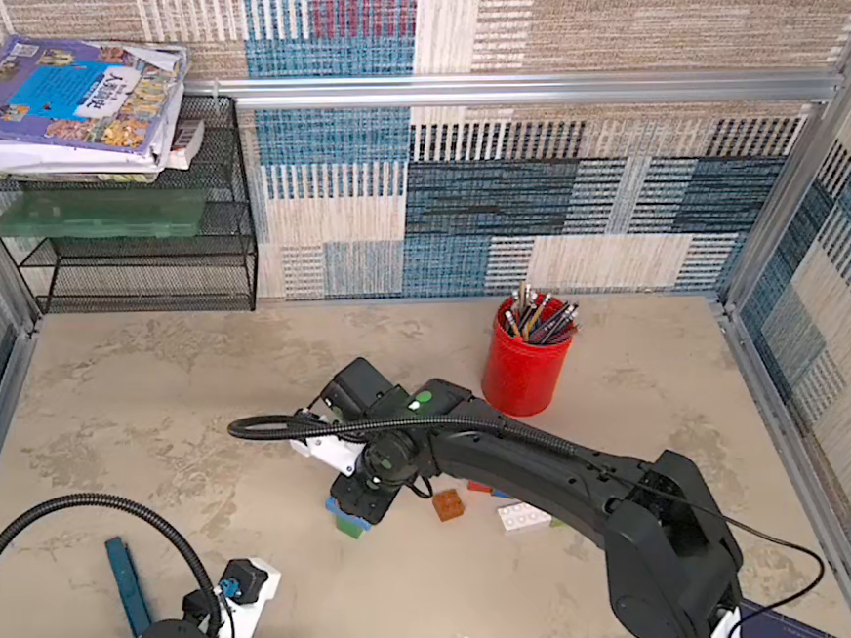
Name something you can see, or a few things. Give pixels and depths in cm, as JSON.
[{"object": "red pen cup", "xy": [531, 337], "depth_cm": 104.2}, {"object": "green folder on shelf", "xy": [18, 213], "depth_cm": 102.7}, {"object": "stack of books", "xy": [35, 109], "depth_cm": 81.0}, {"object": "black wire mesh shelf", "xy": [175, 236], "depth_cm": 96.1}, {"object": "pens in cup", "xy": [540, 318], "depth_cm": 104.0}]
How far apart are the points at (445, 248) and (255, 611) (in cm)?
72.5
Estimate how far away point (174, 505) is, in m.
0.997
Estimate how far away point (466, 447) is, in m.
0.636
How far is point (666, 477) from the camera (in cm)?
54.8
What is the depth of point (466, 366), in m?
1.151
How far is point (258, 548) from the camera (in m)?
0.960
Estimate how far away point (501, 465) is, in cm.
61.3
